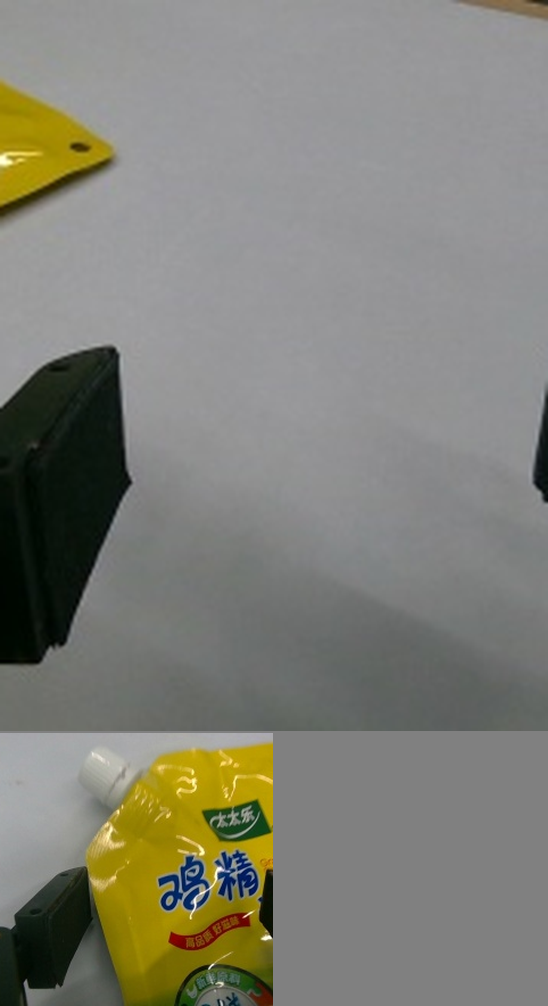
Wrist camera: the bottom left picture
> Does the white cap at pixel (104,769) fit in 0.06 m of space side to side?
Yes
